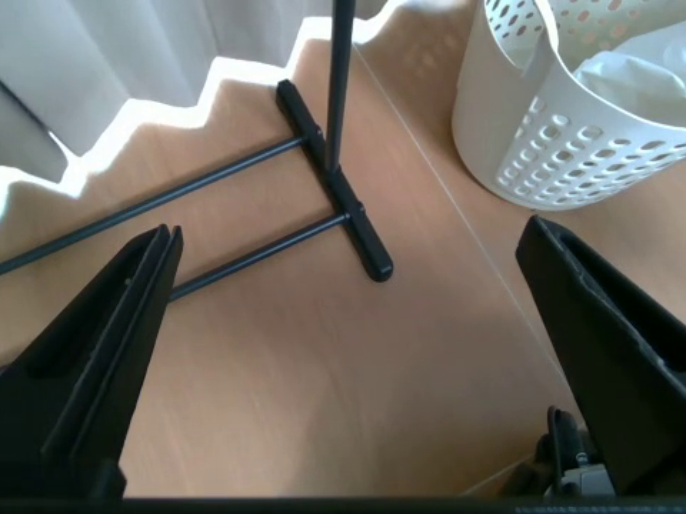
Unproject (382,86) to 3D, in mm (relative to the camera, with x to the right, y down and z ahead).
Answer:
(73, -324, 894)

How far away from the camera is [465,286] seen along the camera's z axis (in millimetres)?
787

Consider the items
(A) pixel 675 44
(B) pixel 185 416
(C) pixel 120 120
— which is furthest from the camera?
(C) pixel 120 120

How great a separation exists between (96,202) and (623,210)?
3.018 ft

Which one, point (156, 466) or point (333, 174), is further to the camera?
point (333, 174)

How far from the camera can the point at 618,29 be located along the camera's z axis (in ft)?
2.66

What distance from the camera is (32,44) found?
23.73 inches

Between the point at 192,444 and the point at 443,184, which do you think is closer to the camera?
the point at 192,444

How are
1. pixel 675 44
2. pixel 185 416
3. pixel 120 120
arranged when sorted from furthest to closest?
pixel 120 120 → pixel 185 416 → pixel 675 44

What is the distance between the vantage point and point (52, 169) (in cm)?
77.8

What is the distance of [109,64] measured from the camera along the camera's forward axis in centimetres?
74.1

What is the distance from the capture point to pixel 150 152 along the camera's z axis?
82.7cm

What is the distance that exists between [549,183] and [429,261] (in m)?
0.22

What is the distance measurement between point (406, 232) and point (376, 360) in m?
0.22

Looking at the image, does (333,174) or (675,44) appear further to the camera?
(333,174)

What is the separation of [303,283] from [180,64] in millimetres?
419

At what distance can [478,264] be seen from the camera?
800 mm

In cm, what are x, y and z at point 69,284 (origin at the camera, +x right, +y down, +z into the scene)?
(-45.3, 4.6, 74.8)

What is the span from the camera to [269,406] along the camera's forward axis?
28.14 inches

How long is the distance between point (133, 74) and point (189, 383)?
0.52m

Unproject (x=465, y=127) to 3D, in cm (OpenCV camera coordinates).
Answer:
(19.5, -20.9, 76.8)

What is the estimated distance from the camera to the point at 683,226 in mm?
841

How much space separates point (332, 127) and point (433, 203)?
0.26 metres
